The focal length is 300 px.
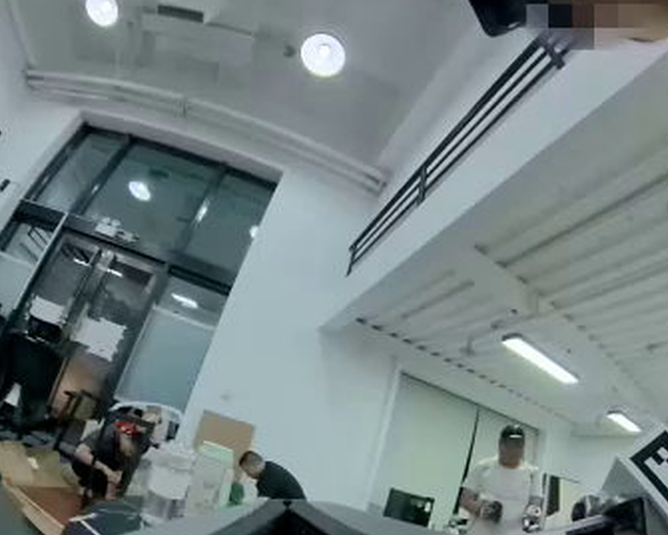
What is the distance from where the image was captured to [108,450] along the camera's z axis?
4.965 ft

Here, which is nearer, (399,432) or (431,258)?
(431,258)

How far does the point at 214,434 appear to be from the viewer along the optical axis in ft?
8.142

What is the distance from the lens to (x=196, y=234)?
3788 mm

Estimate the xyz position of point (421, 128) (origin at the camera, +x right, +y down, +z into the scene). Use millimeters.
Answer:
(1076, -1713, 3748)

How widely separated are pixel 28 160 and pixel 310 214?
404.2 centimetres

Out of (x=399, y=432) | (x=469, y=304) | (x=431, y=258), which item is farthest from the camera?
(x=399, y=432)

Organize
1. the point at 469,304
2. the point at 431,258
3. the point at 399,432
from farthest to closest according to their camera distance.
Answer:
the point at 399,432 > the point at 469,304 > the point at 431,258

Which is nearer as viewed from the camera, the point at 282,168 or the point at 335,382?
the point at 335,382

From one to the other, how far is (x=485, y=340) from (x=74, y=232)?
528.7cm

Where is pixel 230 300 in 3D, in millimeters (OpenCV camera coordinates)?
(-1164, 341, 3276)

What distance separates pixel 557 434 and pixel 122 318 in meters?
7.482

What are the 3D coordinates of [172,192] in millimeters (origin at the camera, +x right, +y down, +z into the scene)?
(-2213, -1158, 3995)

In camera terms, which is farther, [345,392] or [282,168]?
[282,168]

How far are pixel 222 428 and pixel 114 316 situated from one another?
1899mm

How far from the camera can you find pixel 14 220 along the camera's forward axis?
2939mm

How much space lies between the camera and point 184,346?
311.3 cm

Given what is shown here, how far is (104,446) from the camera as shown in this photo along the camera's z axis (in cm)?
150.2

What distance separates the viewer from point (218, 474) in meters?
0.534

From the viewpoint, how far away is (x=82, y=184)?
3.575 metres

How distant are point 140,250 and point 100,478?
273.3 centimetres

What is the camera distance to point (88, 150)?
384.8cm

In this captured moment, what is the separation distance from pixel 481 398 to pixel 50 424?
5.280m
